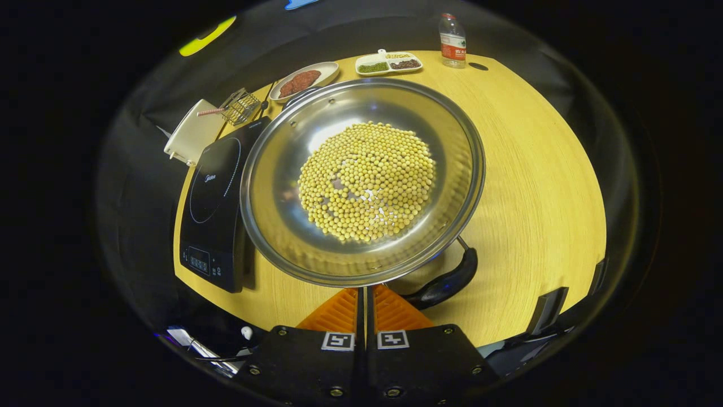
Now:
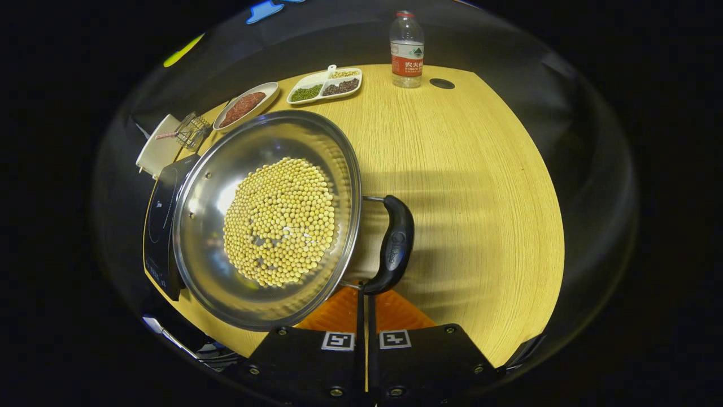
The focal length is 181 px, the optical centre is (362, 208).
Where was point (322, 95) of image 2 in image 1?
[392, 68]
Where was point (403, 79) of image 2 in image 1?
[452, 61]
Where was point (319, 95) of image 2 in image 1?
[390, 68]
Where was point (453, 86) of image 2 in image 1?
[486, 68]
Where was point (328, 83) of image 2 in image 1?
[389, 62]
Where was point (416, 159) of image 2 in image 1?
[490, 114]
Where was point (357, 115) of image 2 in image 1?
[433, 85]
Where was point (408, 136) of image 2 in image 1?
[477, 100]
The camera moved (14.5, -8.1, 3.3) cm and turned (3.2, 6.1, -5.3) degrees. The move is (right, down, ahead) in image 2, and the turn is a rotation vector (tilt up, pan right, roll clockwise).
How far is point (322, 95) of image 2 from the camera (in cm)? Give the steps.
Same point in image 1: (392, 68)
Lens distortion: too large to triangulate
Depth ≈ 28.6 cm
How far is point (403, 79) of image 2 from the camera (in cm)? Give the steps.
Same point in image 1: (452, 61)
Lens distortion: too large to triangulate
Depth ≈ 25.8 cm
